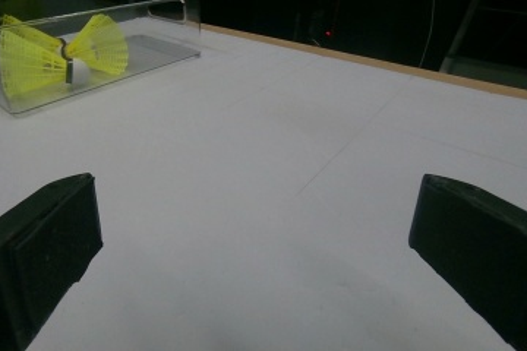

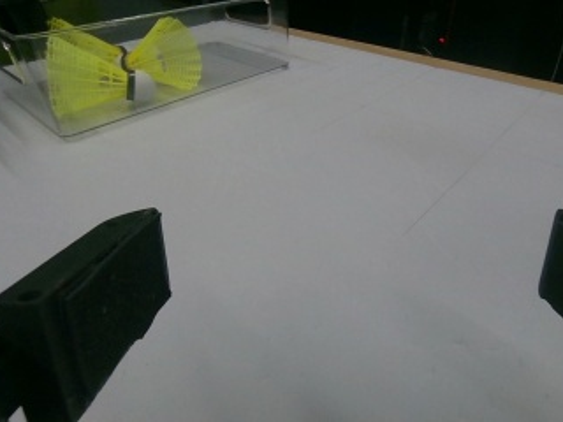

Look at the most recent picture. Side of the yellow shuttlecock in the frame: left.
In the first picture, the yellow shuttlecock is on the left.
